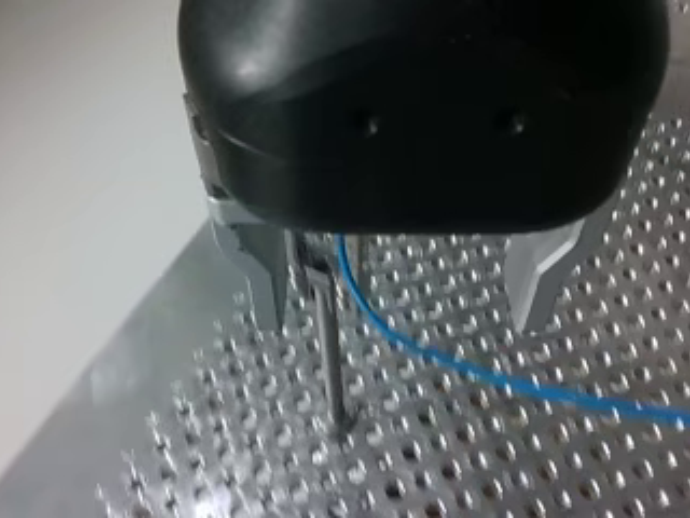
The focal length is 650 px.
> Please report the distance between the lens and the spot at pixel 65,296.
380 mm
> What's the depth to the spot at pixel 509,424?
320 mm
> Guess how far the spot at pixel 136,355 is from the lens.
351 mm
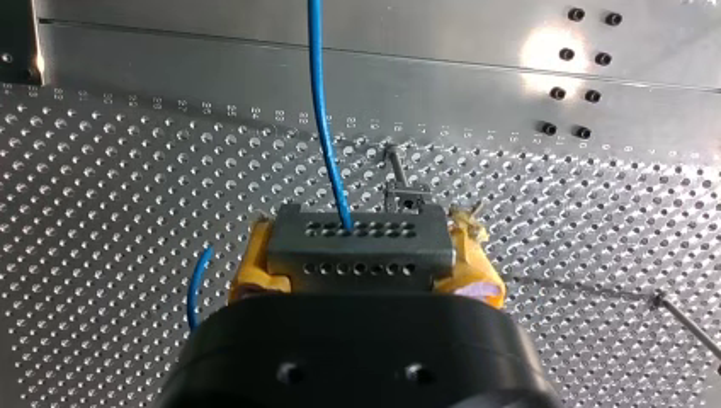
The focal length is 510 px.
> Please report the distance between the lens and the spot at pixel 602,356.
522 mm
> What's the depth to the spot at pixel 174,277?
480 mm
> Guess how far the spot at pixel 60,119 is from the lens.
425 mm
